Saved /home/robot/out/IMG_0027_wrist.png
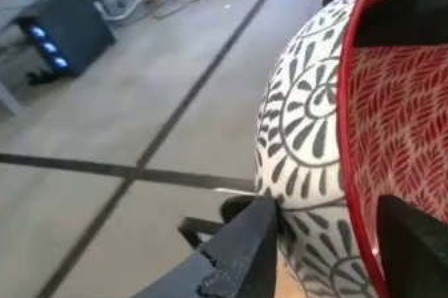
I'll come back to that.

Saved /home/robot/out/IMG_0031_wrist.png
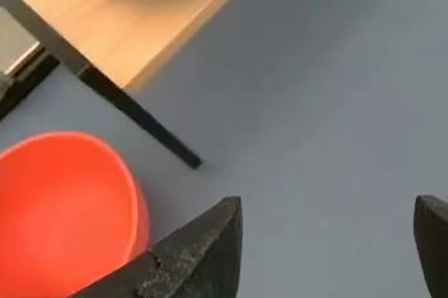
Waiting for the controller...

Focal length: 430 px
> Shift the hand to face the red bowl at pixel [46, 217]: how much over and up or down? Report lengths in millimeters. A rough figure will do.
226 to the left, then 138 down
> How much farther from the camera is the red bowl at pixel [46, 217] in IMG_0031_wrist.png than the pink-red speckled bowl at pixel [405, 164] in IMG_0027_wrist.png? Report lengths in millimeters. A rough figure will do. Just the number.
220
